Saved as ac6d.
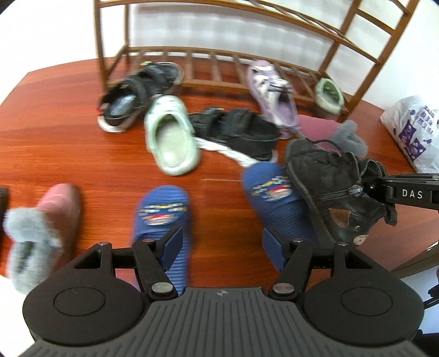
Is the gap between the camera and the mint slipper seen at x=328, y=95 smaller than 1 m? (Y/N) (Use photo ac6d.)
Y
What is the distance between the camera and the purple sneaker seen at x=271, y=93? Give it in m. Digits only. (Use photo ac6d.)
0.386
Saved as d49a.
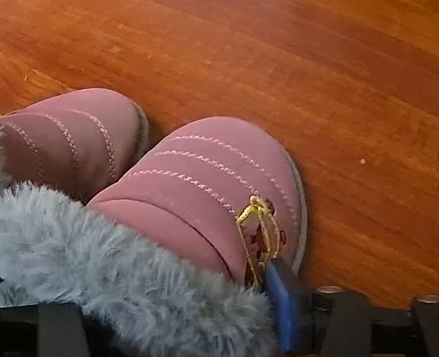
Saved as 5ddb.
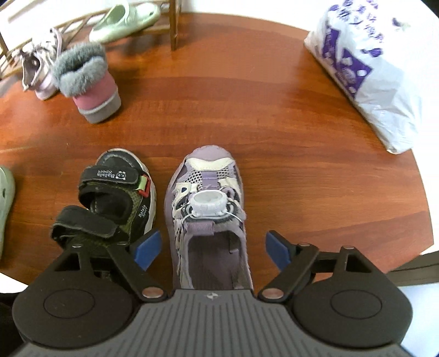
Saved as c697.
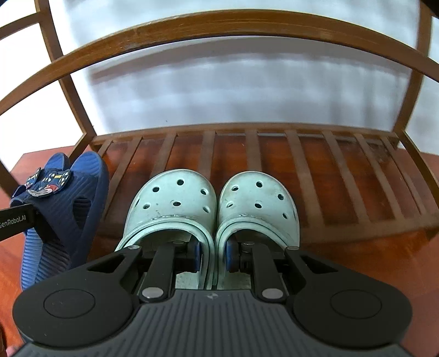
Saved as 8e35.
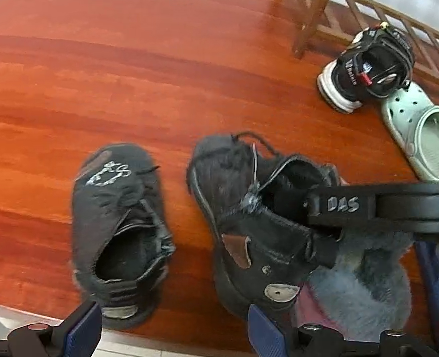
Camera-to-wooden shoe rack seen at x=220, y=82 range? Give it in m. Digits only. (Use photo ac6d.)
0.437
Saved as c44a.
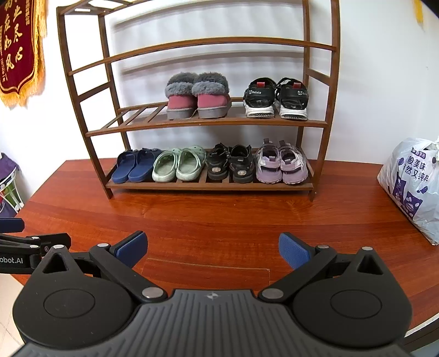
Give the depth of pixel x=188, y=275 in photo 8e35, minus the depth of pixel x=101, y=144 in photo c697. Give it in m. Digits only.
-0.057
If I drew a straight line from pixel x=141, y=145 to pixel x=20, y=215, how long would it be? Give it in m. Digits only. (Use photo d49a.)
0.129
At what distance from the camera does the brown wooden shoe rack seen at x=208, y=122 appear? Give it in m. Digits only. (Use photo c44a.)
0.468
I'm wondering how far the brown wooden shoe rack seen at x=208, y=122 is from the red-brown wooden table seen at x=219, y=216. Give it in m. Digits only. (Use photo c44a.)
0.256
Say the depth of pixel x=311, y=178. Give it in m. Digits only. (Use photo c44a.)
0.567
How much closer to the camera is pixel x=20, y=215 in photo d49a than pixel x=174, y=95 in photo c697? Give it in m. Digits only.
0.235
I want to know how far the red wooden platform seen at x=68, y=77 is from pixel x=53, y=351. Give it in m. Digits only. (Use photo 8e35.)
0.391
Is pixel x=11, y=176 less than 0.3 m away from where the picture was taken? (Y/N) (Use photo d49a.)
Y
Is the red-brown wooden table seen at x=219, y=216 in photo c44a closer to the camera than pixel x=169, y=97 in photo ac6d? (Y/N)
N
